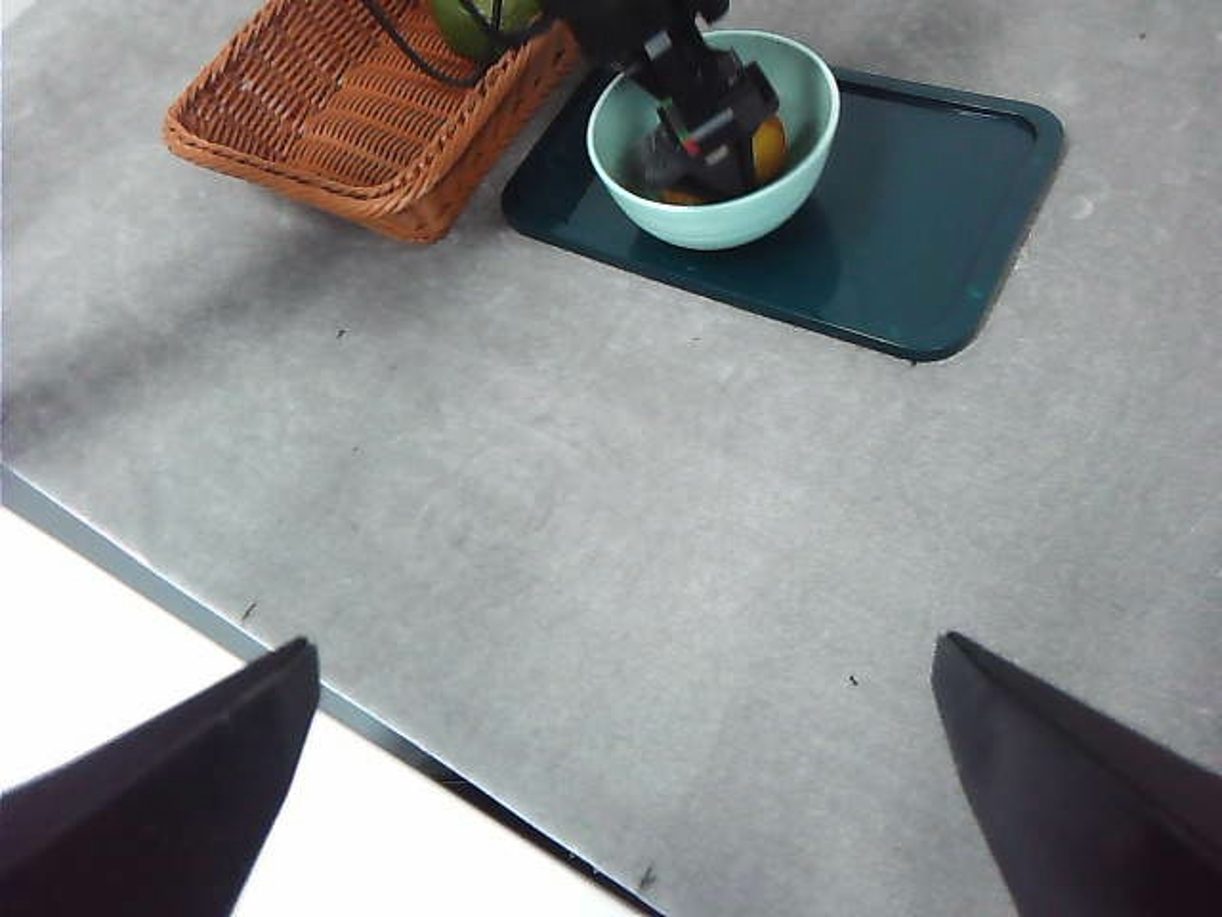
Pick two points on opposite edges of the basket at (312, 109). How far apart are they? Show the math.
Actual size: about 19.2 cm
Edge pixels: (181, 96), (515, 136)
Apparent size = sqrt((515 - 181)^2 + (136 - 96)^2) = 336 px
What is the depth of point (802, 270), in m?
0.43
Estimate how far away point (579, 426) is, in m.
0.41
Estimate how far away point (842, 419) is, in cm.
39.0
